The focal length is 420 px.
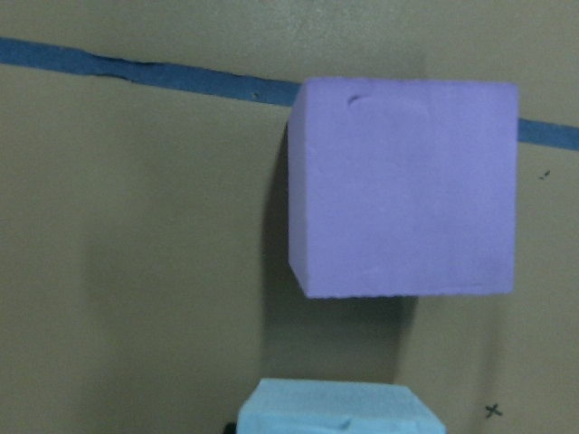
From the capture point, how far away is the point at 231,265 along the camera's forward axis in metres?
0.173

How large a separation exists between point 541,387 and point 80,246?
21.0cm

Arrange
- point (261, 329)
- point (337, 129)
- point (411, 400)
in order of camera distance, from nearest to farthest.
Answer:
point (337, 129)
point (411, 400)
point (261, 329)

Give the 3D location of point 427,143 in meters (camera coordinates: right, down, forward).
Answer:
(0.038, -0.020, 0.117)

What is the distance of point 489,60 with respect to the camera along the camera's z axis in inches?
7.04

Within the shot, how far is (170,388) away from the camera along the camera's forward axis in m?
0.173

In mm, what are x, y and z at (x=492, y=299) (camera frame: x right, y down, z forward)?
(90, 37, 185)

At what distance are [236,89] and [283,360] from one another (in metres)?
0.115

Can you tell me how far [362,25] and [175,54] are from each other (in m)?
0.077

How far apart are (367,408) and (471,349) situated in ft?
0.225

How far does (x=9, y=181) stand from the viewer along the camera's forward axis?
0.534 ft

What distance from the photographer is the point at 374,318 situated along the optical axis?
180mm

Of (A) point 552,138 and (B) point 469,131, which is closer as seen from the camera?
(B) point 469,131

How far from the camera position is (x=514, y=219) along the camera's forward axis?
0.394 ft

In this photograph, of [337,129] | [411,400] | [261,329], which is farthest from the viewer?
[261,329]

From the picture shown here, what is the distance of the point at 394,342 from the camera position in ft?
0.595

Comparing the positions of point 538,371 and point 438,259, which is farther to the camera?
point 538,371

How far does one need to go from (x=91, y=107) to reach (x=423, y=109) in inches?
4.95

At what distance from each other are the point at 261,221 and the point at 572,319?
14.8 centimetres

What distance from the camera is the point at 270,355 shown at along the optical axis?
176 millimetres

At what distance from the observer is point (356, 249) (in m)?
0.116

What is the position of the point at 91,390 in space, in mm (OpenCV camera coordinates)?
(-81, 71, 170)

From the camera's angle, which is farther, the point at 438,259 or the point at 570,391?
the point at 570,391
